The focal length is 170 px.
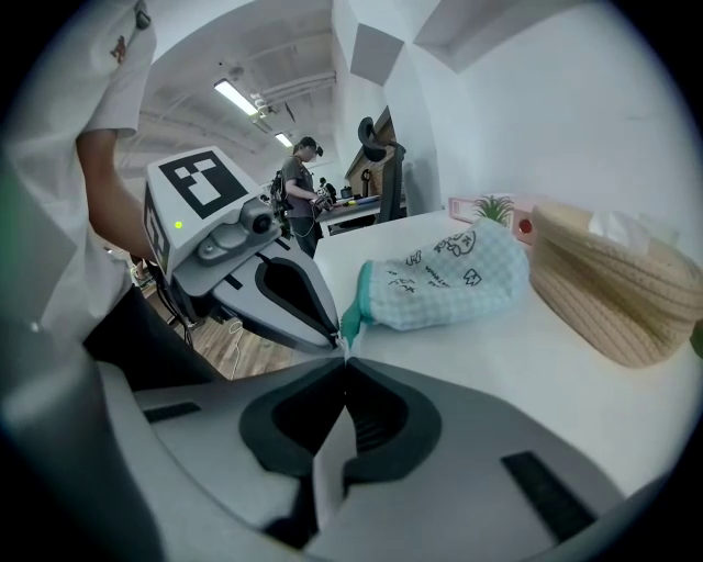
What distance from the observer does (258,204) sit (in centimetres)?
11.6

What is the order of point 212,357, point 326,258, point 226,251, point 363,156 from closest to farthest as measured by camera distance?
1. point 226,251
2. point 326,258
3. point 212,357
4. point 363,156

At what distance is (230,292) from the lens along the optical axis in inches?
3.92

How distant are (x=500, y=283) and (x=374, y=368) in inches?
5.47

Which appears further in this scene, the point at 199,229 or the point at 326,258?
the point at 326,258

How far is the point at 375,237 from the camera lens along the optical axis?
410 mm

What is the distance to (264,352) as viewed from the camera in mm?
1120

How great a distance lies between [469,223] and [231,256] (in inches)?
18.75

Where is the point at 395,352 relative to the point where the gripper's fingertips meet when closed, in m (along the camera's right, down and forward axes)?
(0.046, 0.011, 0.025)

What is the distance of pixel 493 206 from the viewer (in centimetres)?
19.9

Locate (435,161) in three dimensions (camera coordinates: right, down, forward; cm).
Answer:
(33.1, -45.4, 52.7)

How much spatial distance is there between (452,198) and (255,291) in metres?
0.494

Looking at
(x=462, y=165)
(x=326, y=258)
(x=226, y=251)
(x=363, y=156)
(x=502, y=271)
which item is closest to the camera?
(x=226, y=251)

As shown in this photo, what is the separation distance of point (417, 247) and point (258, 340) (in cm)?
143.9

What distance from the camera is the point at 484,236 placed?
130 millimetres

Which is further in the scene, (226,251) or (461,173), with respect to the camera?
(461,173)

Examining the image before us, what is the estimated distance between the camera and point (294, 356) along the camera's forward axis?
148mm

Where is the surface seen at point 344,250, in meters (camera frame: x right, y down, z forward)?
(-0.014, -0.063, 0.377)

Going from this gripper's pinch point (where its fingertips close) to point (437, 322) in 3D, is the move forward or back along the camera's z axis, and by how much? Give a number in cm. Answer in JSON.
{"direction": "forward", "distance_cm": 2.9}

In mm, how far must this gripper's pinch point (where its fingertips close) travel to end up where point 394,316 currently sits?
66

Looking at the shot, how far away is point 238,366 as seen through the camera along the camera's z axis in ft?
3.345

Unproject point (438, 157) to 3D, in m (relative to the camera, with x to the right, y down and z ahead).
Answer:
(0.337, -0.461, 0.507)

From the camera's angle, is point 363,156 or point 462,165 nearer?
point 462,165

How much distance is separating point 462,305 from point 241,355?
1516 mm

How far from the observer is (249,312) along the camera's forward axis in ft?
0.333

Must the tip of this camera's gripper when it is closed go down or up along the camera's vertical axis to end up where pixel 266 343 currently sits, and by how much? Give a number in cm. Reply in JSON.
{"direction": "down", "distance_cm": 47.6}

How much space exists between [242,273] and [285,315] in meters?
0.045
